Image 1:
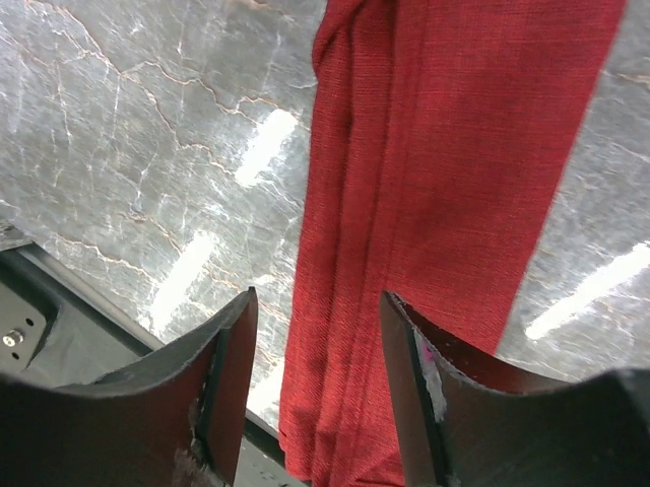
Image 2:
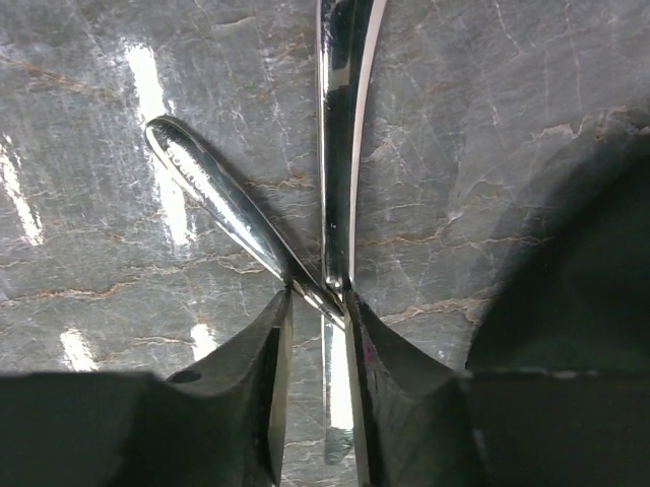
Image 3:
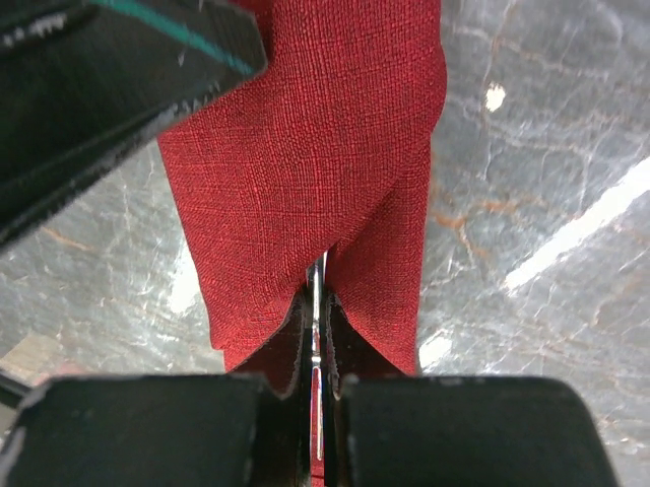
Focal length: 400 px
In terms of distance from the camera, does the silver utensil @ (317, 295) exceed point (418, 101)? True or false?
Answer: True.
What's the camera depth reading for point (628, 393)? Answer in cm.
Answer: 16.6
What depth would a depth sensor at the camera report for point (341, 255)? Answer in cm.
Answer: 14.2
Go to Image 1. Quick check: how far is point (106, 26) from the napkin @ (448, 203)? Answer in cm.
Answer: 16.1
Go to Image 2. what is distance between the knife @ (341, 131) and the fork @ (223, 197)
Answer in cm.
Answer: 4.4
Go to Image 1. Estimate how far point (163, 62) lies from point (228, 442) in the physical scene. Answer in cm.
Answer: 15.1
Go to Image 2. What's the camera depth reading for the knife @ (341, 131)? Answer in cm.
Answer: 12.5
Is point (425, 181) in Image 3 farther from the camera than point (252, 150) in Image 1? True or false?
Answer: False.
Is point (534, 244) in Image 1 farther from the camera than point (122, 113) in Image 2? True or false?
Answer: True.
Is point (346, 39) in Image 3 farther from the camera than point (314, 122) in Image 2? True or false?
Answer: False.
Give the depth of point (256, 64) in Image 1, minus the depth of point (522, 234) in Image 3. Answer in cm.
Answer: 2.3
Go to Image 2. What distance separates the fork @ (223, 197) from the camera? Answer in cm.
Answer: 13.1
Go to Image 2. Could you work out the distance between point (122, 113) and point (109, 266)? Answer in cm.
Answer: 5.8
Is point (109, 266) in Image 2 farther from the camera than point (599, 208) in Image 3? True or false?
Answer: True.
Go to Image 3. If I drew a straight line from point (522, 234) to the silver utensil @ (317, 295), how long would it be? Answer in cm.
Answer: 7.4
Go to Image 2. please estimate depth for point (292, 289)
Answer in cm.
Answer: 15.2
